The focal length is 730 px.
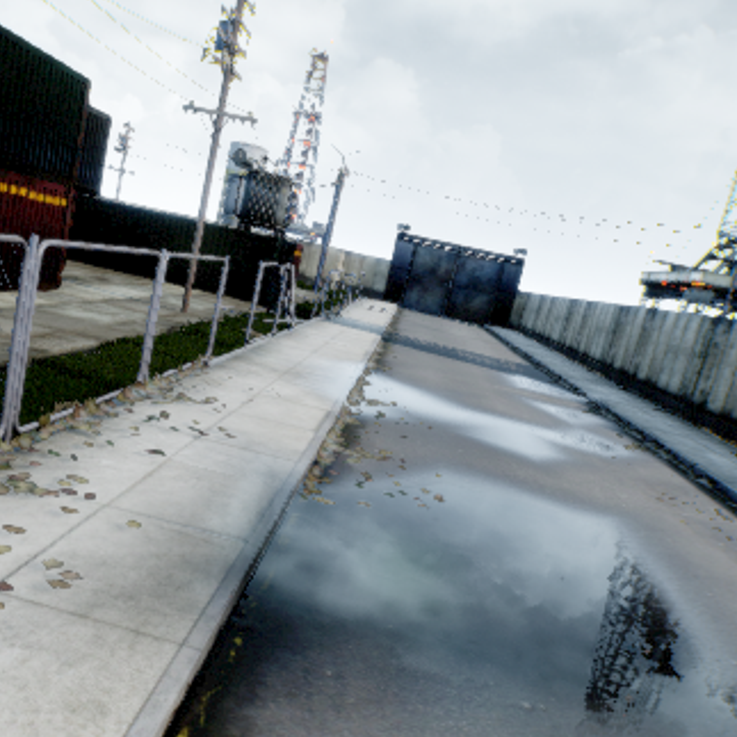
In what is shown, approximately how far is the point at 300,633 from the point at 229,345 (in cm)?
1347

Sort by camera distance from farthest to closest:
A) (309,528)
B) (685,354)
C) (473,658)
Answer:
(685,354) → (309,528) → (473,658)

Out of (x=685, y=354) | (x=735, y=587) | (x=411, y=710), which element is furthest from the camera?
(x=685, y=354)

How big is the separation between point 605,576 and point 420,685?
13.2 ft

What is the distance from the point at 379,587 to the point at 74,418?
431 centimetres

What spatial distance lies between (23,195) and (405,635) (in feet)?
54.8

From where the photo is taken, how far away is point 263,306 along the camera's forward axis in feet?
104

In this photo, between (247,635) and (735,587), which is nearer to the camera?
(247,635)

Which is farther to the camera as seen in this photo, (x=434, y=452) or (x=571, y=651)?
(x=434, y=452)

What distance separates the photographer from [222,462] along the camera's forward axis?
8.55m

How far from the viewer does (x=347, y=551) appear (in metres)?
7.33

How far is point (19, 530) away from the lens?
17.6 feet

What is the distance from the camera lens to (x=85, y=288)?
23139 mm

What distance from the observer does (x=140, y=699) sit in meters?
3.90

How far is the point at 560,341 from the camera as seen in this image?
4751cm

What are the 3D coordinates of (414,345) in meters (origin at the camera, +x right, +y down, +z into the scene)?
(1.82, -0.89, 31.77)

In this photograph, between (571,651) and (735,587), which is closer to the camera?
(571,651)

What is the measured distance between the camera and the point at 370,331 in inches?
1230

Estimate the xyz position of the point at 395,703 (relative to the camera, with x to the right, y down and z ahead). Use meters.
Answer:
(0.17, 2.28, 4.88)

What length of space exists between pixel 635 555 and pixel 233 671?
644 centimetres

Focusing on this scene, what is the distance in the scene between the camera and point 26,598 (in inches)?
181

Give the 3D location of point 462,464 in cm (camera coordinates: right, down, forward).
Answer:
(150, 162, 1223)

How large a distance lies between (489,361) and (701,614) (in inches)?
965
